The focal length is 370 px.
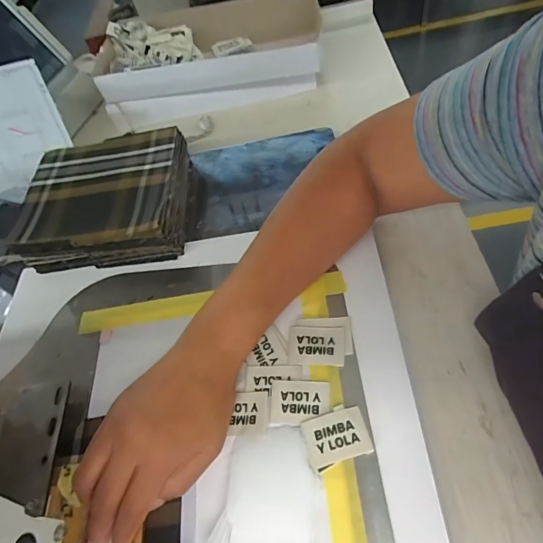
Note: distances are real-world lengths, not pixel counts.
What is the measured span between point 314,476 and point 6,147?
0.541m

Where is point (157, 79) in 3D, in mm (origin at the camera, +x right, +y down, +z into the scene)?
(-152, -259, 519)

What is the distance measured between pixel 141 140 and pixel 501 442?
0.460 m

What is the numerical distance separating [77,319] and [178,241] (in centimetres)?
12.9

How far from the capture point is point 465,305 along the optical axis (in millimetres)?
340

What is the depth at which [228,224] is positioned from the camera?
0.421m

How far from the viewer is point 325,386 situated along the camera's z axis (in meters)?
0.308

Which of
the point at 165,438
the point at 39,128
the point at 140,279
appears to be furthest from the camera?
the point at 39,128

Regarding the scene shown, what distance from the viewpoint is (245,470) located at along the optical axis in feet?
0.928

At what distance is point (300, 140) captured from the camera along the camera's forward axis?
46.7 cm

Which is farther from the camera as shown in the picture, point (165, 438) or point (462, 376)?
point (462, 376)

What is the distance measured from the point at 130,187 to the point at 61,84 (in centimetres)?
31.3

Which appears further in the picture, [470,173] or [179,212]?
[179,212]

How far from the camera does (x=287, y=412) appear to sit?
303mm

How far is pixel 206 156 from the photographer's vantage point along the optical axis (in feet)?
1.588

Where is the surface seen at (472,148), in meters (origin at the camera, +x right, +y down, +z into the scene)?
(0.137, -0.084, 0.246)

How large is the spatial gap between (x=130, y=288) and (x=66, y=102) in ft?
1.232

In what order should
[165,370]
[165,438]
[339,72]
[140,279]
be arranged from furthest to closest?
[339,72]
[140,279]
[165,370]
[165,438]

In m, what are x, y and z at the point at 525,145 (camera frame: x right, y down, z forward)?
(0.158, -0.078, 0.223)

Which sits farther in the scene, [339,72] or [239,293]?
[339,72]

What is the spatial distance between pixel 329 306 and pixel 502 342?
14.3cm

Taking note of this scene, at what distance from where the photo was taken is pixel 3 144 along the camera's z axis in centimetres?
51.0

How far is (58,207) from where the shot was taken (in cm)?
41.6
